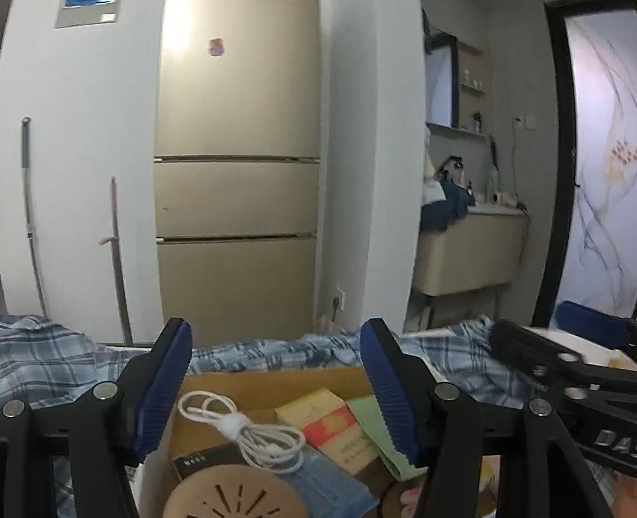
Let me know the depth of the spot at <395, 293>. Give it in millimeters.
The depth is 1438 millimeters.
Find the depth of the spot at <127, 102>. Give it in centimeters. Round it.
Roughly 118 centimeters.
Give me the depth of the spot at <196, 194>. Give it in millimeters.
Somewhere near 956 millimeters.
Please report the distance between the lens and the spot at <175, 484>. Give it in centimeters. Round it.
It's roughly 18 centimeters from the lens.
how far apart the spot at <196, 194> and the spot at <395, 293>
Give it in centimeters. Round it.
Straight line: 91 centimeters.
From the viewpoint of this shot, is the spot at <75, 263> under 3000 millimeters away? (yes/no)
yes
